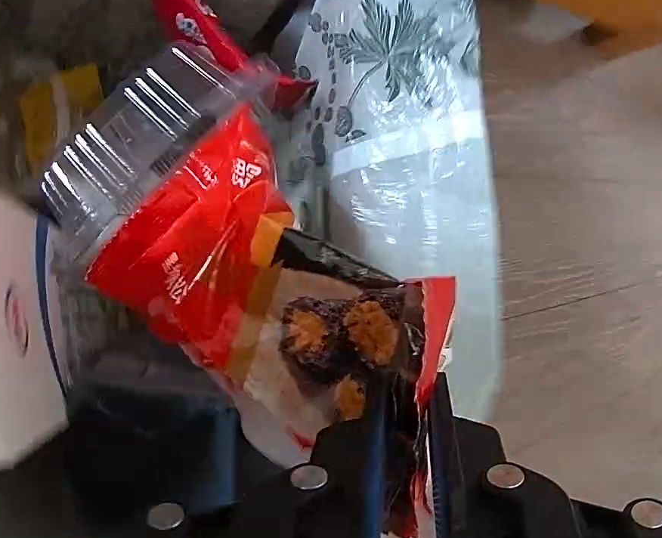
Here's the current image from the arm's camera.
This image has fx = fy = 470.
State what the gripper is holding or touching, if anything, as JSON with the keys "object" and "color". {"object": "snack wrapper", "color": "red"}
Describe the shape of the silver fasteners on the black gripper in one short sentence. The silver fasteners are round.
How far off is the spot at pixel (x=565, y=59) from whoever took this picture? Roughly 506 millimetres from the viewpoint.
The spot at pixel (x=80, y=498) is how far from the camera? About 130 millimetres.
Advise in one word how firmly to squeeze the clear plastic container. Gently
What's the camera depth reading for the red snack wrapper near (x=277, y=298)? Roughly 126 millimetres from the viewpoint.
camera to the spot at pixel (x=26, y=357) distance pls About 111 millimetres.
